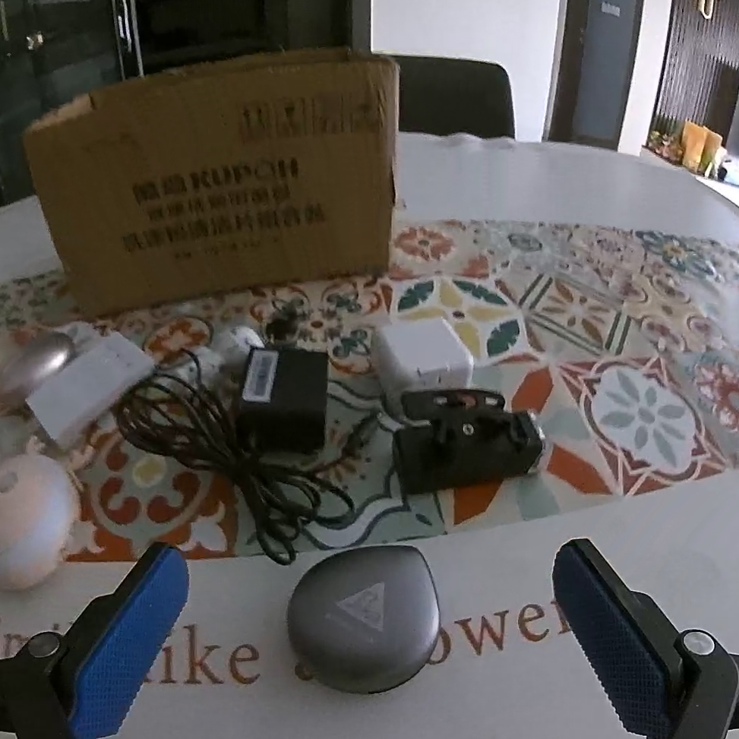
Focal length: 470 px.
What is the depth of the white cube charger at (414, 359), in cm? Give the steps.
True size: about 4.6 cm
Edges: (378, 373), (462, 342)
Size in pixels = sqrt((462 - 378)^2 + (373 - 342)^2) = 90 px
Depth = focal length * true size / size in pixels = 470 * 4.6 / 90 = 24.0 cm
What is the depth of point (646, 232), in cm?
41.0
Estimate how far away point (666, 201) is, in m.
0.486
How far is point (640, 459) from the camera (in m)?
0.220
